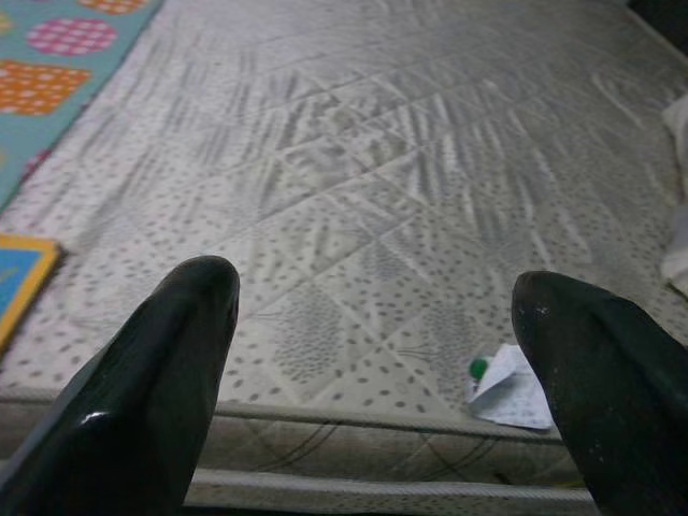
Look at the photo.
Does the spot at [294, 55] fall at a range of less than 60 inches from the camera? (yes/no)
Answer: Yes
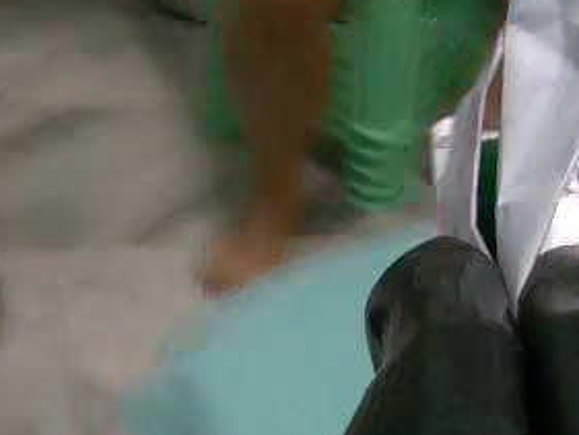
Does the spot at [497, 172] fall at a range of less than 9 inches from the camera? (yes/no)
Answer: Yes
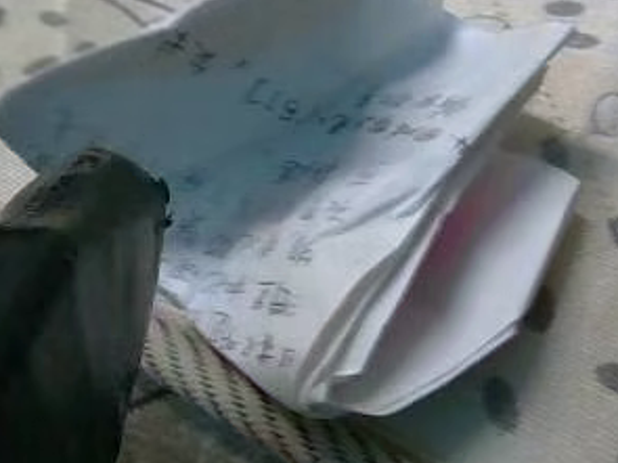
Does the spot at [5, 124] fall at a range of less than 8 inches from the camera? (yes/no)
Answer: Yes
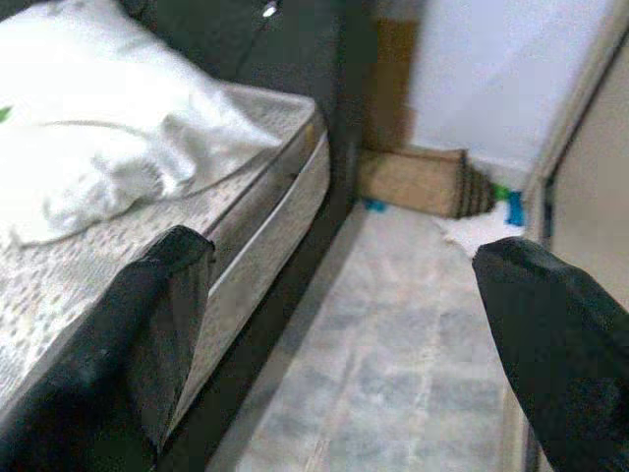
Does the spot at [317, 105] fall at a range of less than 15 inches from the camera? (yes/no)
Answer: No
